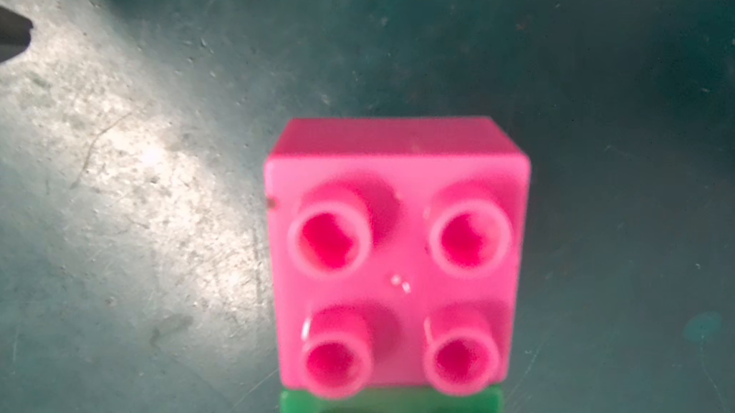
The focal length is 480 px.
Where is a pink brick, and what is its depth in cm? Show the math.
Location: (396, 200)
Edges: (270, 258), (520, 257)
Span in pixels = √((520 − 270)² + (258 − 257)²) = 250 px
Actual span ≈ 3.3 cm
Distance from the camera = focal length × actual span / span in pixels = 480 × 3.3 / 250 = 6.3 cm
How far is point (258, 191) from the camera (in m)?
0.162
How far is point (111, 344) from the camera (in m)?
0.179
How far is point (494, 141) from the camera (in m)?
0.066
